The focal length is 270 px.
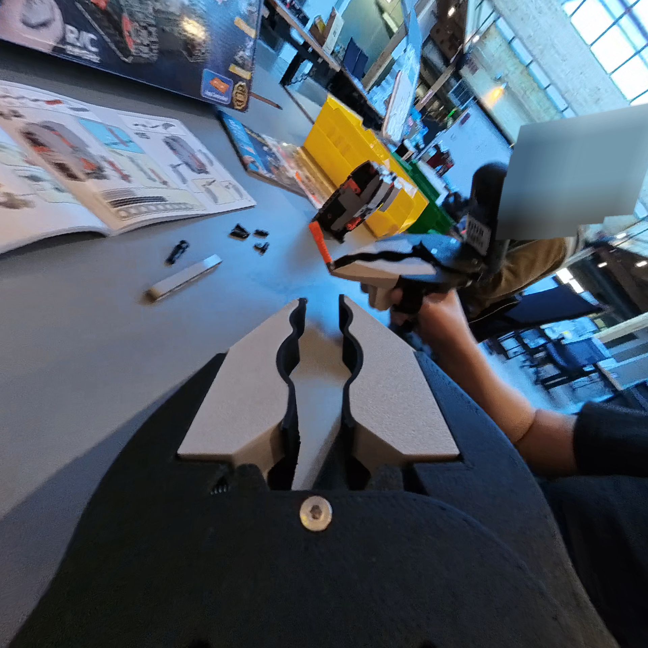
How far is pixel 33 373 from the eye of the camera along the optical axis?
123 mm

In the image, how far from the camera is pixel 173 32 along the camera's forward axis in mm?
270

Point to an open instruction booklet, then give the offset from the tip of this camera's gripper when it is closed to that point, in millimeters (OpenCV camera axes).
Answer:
(106, 168), offset (-160, -100, 48)

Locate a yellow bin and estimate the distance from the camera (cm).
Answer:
(351,153), 55.6 cm

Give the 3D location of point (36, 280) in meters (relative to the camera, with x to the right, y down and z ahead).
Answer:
(-0.151, -0.023, 0.143)

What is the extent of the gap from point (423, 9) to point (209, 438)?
24.693ft

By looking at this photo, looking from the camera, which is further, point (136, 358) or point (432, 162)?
point (432, 162)

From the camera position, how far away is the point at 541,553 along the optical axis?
4.8 cm

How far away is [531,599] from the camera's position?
4.1 centimetres

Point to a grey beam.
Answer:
[183, 278]

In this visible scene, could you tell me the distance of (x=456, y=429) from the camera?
0.069 metres

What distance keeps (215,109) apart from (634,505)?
67.2 centimetres

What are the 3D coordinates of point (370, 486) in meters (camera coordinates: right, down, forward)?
(0.010, 0.035, 0.058)

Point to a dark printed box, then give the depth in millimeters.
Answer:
(141, 41), 250 millimeters

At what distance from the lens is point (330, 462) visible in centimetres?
19.4

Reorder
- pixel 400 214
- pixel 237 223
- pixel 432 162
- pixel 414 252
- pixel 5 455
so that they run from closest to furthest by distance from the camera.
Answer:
pixel 5 455 < pixel 237 223 < pixel 414 252 < pixel 400 214 < pixel 432 162

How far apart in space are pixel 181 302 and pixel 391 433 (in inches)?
6.98

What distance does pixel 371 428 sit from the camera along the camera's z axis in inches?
2.72

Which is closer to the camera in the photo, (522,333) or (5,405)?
(5,405)

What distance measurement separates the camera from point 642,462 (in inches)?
11.39

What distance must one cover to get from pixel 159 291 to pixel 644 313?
24.276 ft
